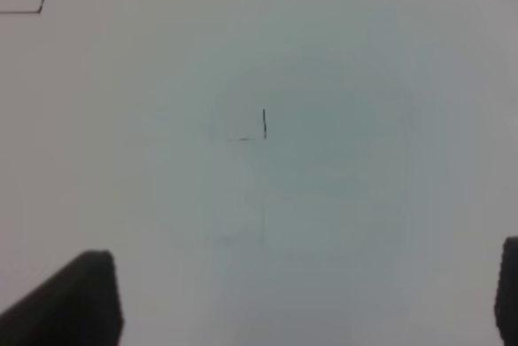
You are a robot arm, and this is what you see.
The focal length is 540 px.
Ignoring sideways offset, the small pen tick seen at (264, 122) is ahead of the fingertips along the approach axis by 32.0 cm.
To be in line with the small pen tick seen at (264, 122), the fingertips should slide 1.0 cm left.
